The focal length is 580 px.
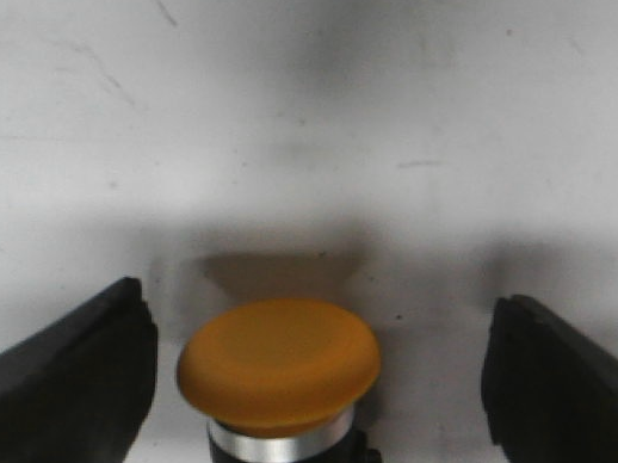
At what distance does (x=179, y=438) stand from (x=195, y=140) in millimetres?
69

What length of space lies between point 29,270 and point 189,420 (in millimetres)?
49

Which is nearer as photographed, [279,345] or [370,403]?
[279,345]

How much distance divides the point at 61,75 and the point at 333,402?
0.083 meters

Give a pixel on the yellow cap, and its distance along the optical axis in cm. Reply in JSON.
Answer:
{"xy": [279, 366], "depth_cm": 10.7}

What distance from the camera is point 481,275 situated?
132 mm

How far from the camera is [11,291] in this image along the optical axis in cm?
13.2

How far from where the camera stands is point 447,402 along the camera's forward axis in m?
0.140

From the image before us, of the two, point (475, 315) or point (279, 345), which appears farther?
point (475, 315)

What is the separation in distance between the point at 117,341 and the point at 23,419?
26 millimetres

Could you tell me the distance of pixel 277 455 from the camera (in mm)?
106

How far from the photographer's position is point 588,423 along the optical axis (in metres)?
0.084

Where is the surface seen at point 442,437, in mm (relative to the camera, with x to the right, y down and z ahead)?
(32, 49, 142)

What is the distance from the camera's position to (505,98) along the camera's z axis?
12.1 cm

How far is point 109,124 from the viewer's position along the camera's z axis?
12.2cm

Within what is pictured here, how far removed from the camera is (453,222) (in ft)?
0.421

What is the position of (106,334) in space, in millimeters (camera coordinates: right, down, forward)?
(-33, 17, 98)
